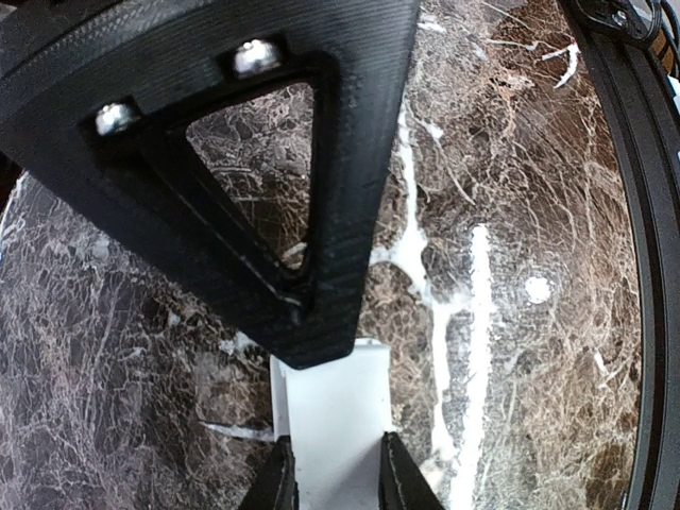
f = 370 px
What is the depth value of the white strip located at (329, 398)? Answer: approx. 10.0 centimetres
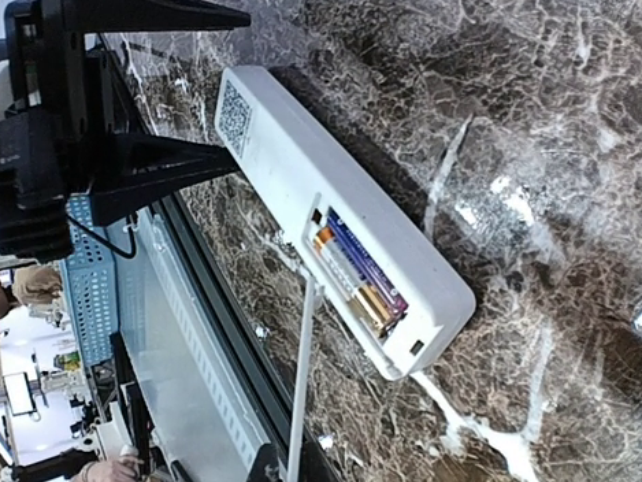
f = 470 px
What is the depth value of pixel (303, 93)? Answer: approx. 18.8 centimetres
